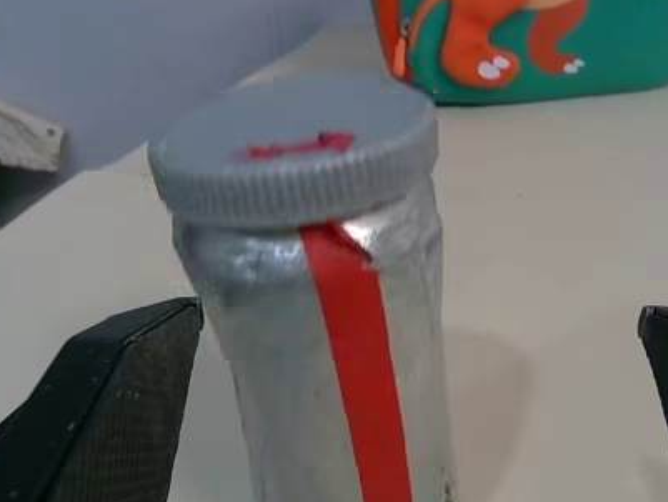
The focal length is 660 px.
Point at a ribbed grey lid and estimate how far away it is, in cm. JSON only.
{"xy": [297, 150], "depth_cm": 9.9}
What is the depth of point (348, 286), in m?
0.101
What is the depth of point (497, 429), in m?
0.178
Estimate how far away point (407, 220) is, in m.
0.105
